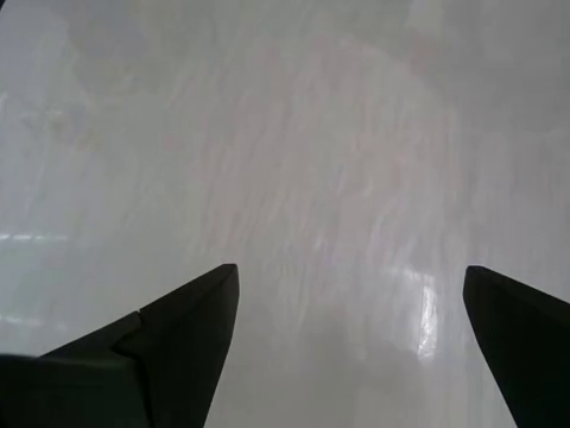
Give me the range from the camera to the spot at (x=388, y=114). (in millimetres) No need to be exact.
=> Looks like 256 millimeters.
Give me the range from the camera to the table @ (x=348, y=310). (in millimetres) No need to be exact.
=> Looks like 216 millimeters.
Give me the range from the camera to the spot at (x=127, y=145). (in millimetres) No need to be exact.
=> Looks like 263 millimeters.
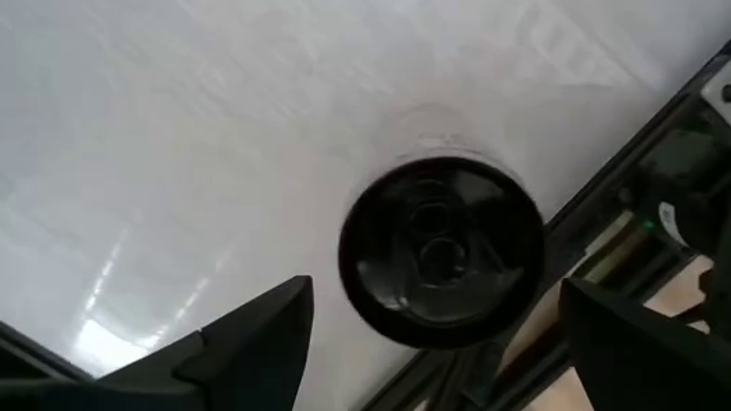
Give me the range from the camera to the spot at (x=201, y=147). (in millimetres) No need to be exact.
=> Looks like 244 millimeters.
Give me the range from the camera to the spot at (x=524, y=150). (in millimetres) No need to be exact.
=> Looks like 230 millimeters.
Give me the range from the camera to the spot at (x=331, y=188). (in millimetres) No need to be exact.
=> Looks like 243 millimeters.
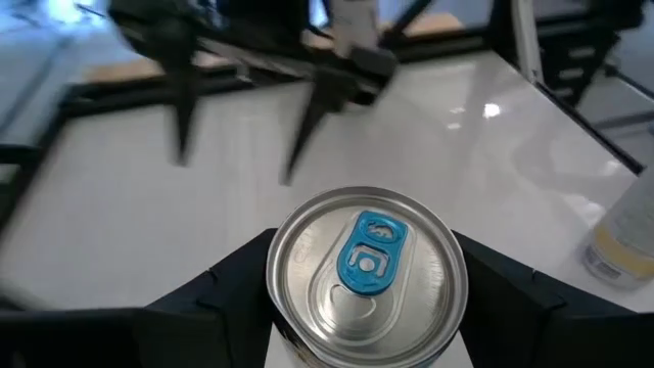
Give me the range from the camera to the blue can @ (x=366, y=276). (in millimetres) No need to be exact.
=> Looks like 83 millimeters.
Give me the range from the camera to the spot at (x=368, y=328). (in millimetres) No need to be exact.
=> Looks like 77 millimeters.
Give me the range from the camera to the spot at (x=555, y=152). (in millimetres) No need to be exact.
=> Looks like 409 millimeters.
